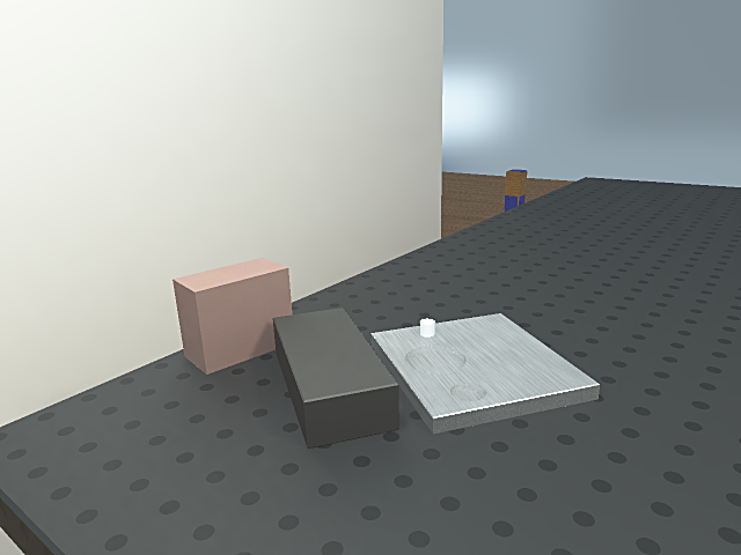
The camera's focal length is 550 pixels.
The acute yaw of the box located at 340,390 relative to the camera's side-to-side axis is 73 deg.
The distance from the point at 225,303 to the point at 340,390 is 4.6 inches.
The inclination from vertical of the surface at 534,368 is 90 deg.
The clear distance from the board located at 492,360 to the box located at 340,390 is 0.6 inches.
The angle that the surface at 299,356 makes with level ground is 0 deg.
